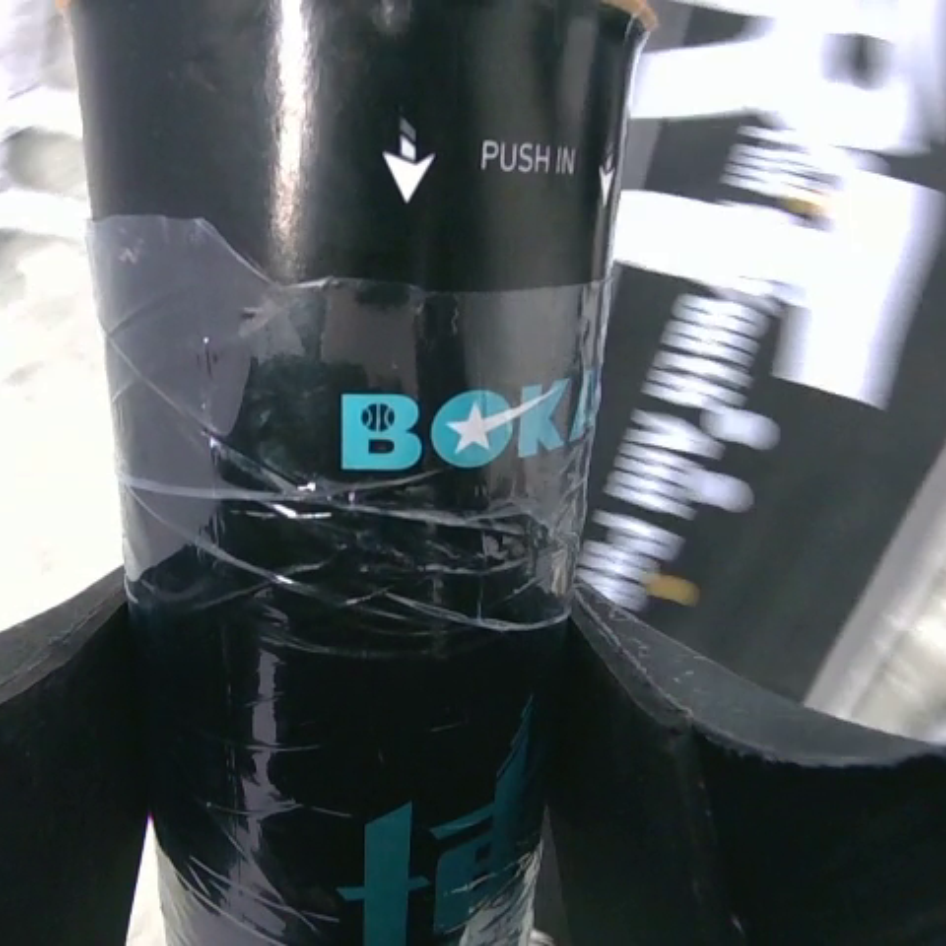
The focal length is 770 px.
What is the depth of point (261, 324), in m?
0.074
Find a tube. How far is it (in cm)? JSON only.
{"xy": [357, 296], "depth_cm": 7.1}
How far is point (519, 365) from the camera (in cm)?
7.8
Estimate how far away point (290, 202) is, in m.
0.070
